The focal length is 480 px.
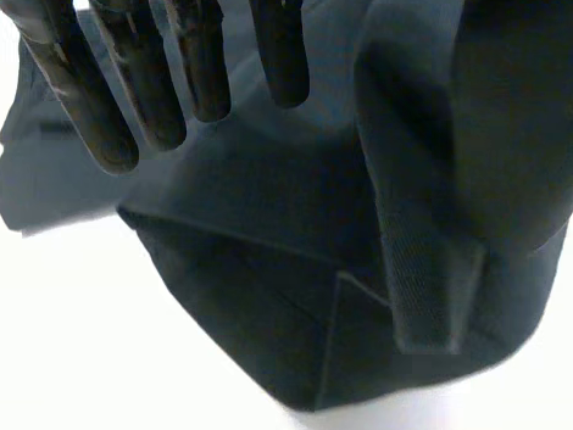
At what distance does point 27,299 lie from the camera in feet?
0.980

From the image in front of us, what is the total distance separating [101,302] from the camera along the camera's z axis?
278 mm

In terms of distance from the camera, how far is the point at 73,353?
264 millimetres

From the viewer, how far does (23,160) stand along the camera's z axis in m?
0.385

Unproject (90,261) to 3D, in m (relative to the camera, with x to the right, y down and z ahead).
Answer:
(-0.123, 0.029, 0.298)

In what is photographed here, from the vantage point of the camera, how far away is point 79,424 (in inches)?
9.45

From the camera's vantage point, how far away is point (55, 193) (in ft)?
1.130

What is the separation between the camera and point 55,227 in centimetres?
32.2

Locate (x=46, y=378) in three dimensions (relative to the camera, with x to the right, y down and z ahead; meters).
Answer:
(-0.134, 0.091, 0.261)

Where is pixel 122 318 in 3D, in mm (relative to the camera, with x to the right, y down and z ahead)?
(-93, 59, 268)

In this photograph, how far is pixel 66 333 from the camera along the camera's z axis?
274mm

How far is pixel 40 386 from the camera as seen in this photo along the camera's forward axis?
25.9cm

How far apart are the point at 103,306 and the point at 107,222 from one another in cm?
6.0

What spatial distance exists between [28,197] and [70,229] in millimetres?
65

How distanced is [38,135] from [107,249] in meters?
0.164
